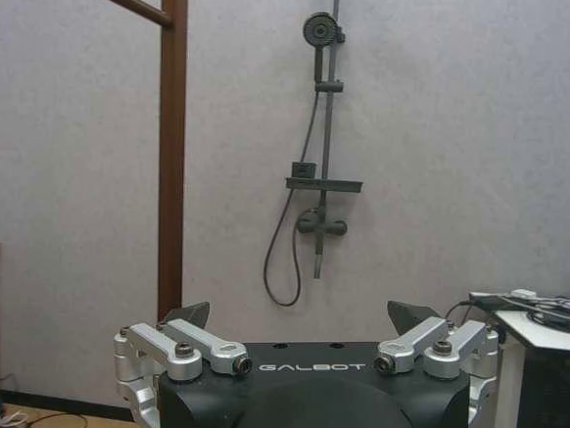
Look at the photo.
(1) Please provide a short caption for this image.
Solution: Robot gripper facing a wall-mounted shower set
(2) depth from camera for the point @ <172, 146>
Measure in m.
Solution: 0.75
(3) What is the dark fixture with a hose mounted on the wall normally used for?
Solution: Showering
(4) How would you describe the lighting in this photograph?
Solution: The scene is lit by soft, even indoor light without harsh shadows.
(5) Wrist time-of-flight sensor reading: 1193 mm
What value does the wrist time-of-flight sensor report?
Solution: The wrist time-of-flight sensor reports 1193 mm.
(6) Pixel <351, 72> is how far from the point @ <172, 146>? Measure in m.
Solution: 0.97
